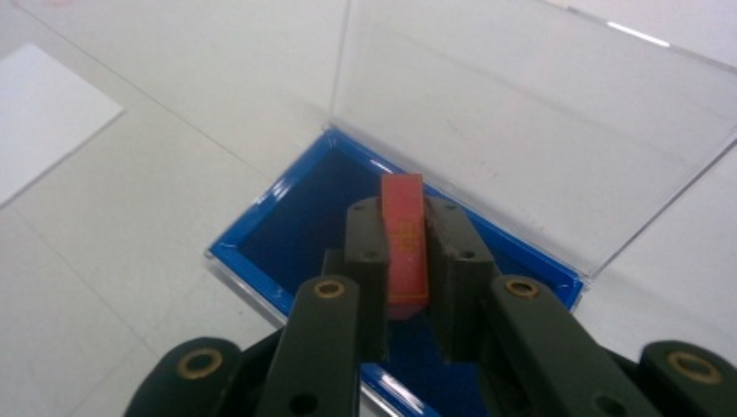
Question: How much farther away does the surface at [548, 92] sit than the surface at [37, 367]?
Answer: 58 mm.

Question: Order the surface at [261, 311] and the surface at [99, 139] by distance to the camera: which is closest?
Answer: The surface at [261, 311].

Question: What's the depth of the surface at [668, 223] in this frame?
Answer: 176 mm.

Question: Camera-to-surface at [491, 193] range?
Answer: 187 mm.

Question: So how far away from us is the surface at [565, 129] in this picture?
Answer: 203 mm.

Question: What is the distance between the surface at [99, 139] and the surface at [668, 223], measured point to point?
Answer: 299 mm.

